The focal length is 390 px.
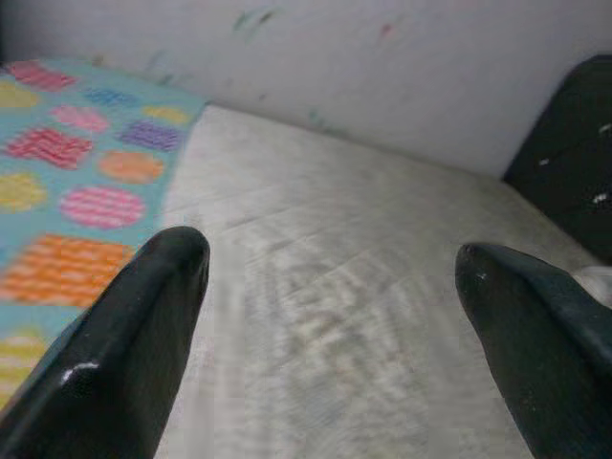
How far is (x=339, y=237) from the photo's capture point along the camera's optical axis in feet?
2.67

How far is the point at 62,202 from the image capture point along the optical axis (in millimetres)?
631

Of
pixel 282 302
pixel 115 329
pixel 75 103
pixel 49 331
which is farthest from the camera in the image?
pixel 75 103

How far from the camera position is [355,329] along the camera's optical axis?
60.3cm

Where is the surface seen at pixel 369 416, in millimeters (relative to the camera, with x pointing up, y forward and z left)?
(-231, 483, -76)

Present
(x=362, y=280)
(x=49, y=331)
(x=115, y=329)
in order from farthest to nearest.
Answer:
(x=362, y=280), (x=49, y=331), (x=115, y=329)

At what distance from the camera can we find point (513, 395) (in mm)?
79

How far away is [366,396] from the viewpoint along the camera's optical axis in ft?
1.67

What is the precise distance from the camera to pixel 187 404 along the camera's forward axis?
0.43 metres

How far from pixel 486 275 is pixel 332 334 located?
0.51m

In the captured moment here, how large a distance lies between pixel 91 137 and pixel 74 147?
0.198 feet

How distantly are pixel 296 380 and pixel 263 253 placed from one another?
0.25 metres

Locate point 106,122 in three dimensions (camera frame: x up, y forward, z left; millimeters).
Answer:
(247, 887, 461)

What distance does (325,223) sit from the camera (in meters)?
0.84

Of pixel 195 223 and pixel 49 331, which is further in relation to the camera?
pixel 195 223

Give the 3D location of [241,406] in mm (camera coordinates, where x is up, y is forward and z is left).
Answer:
(-201, 443, 76)

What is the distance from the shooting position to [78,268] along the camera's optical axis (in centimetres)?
53.4

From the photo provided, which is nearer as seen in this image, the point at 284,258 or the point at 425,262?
the point at 284,258

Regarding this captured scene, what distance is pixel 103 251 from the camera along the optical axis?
1.887ft

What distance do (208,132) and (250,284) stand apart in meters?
0.57

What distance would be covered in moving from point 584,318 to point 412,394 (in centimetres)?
52.3

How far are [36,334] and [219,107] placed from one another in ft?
3.04
